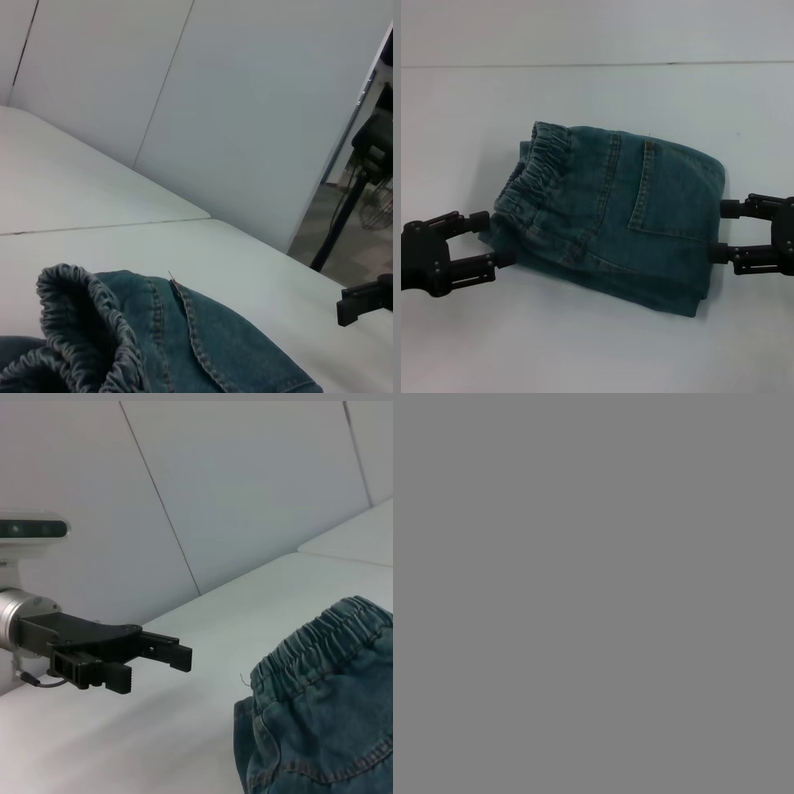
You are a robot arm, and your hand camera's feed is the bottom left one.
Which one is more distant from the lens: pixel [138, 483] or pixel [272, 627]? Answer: Pixel [138, 483].
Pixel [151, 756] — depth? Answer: ~0.481 metres.
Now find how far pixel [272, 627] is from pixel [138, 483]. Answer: ~0.351 metres.
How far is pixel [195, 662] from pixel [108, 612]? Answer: ~0.274 metres.
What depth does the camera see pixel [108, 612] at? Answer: ~0.860 metres.
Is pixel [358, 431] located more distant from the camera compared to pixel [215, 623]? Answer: Yes.
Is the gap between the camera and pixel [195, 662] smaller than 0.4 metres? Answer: No.
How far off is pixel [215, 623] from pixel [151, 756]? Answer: ~0.287 metres.
